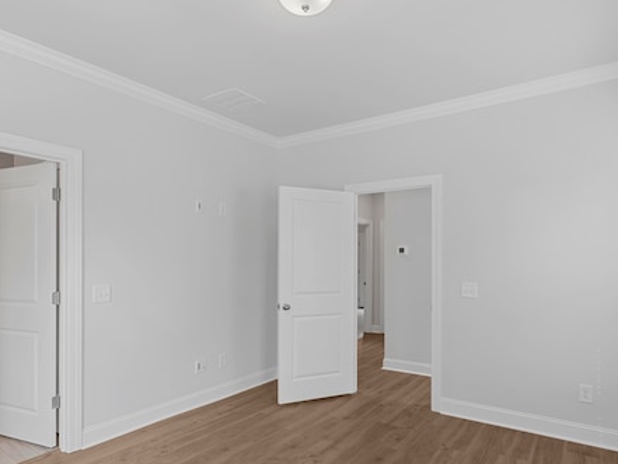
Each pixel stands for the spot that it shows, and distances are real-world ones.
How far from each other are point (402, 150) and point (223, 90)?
1768mm

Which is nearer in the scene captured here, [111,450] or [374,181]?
[111,450]

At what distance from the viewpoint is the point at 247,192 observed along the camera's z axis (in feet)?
15.6

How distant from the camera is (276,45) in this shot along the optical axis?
2961 mm

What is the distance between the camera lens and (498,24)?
2.74 metres

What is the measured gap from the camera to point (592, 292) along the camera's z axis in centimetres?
328

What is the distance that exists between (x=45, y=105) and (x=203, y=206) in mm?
1558

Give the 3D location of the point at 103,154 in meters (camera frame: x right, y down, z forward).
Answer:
(-1.59, -0.59, 3.36)

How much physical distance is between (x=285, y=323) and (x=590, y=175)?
9.33 ft

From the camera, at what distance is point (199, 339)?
161 inches

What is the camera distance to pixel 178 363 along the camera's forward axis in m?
3.86

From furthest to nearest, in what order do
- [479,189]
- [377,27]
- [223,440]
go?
[479,189] → [223,440] → [377,27]

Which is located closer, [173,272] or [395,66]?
[395,66]

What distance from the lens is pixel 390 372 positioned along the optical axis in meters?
5.36

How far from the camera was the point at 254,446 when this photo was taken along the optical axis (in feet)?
10.3

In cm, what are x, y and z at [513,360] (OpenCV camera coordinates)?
(170, 107, 357)

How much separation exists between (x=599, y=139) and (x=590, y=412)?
205 centimetres

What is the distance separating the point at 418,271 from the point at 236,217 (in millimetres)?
2412

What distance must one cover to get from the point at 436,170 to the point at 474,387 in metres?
1.97

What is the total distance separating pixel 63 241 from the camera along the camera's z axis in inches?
123

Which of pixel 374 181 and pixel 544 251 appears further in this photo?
pixel 374 181

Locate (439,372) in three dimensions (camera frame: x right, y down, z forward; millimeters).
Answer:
(1185, 1280, 3899)

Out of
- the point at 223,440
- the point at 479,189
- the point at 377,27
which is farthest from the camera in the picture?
the point at 479,189
